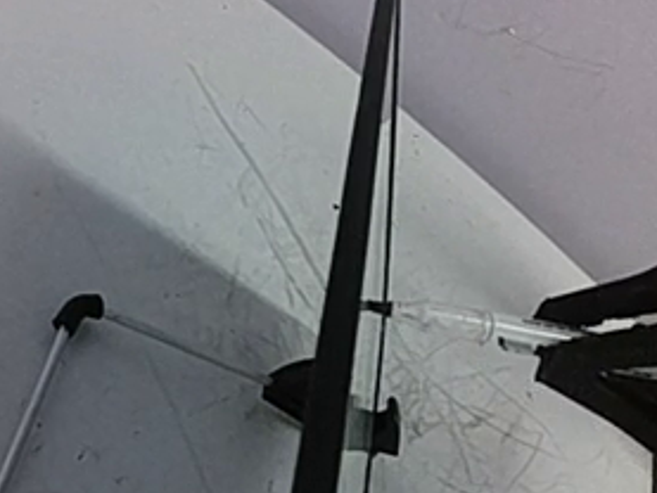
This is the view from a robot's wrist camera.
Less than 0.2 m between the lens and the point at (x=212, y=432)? No
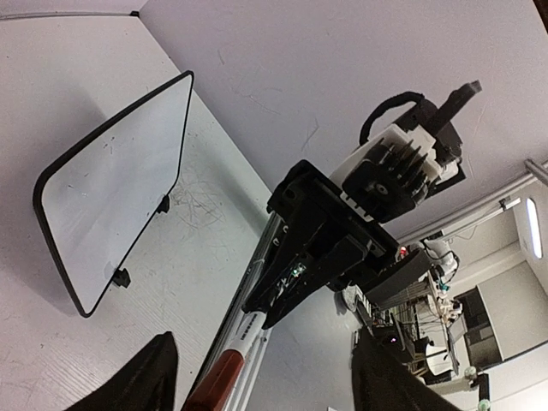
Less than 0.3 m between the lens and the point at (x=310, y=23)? No
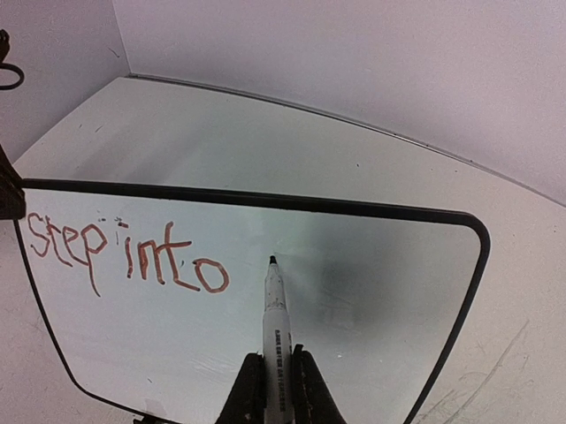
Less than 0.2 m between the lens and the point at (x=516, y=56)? No
